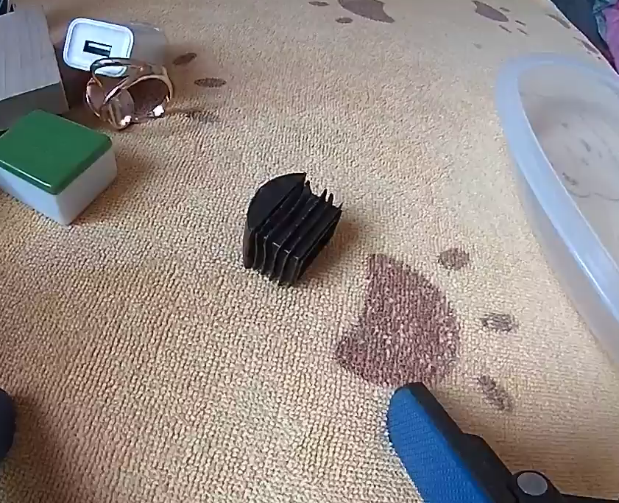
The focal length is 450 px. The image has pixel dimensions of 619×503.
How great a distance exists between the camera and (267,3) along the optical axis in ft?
0.842

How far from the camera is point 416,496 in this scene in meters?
0.102

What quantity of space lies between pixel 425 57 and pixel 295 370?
20.6 cm

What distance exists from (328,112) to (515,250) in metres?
0.095

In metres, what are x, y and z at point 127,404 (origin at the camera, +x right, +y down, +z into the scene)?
(-0.044, 0.039, 0.102)

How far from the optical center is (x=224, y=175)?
0.156 metres

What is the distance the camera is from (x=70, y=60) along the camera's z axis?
0.150 metres

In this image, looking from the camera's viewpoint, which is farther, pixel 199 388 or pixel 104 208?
pixel 104 208

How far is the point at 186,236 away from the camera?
0.451ft

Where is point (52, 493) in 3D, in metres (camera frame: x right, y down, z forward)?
(-0.058, 0.059, 0.084)

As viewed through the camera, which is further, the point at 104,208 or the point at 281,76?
the point at 281,76

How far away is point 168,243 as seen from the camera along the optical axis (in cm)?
13.4

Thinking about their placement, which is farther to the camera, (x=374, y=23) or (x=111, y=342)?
(x=374, y=23)

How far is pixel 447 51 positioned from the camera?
25.6cm

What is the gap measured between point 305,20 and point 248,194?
0.499ft

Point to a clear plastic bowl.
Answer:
[531,152]

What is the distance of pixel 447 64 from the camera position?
24.4 cm

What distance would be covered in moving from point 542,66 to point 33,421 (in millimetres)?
264
